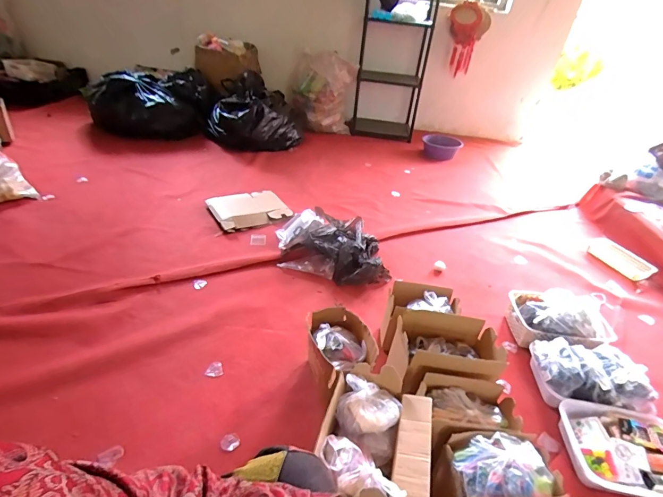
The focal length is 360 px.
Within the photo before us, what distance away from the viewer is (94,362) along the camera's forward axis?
961 millimetres

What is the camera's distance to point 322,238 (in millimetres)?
1448

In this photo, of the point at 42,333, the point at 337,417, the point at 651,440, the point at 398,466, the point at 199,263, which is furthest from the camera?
the point at 199,263

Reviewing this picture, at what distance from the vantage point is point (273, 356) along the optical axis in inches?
41.30

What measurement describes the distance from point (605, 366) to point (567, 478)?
1.147ft

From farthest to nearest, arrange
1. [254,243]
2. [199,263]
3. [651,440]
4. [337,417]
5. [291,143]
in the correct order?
[291,143] → [254,243] → [199,263] → [651,440] → [337,417]

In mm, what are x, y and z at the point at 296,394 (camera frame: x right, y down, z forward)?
(-94, 390, 953)

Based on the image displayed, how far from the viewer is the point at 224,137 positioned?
239.2 cm

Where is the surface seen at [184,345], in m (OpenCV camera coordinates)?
(-0.429, 0.282, 1.039)

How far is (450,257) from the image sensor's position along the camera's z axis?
5.277ft

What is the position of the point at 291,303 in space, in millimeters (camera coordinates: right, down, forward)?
(-136, 191, 1226)

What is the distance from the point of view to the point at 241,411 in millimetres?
909

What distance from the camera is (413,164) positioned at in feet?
9.001

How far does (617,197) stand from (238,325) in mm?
2261

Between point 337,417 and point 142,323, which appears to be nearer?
point 337,417

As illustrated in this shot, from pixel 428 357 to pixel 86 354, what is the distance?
91.6 cm

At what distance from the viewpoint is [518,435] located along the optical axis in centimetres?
73.5

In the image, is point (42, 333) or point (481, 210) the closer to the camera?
point (42, 333)

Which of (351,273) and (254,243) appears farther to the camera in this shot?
(254,243)

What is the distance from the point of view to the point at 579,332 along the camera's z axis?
113.2 centimetres

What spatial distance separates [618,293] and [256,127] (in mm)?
2253

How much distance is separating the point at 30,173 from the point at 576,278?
2.574 meters

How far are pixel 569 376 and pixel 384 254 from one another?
775 millimetres
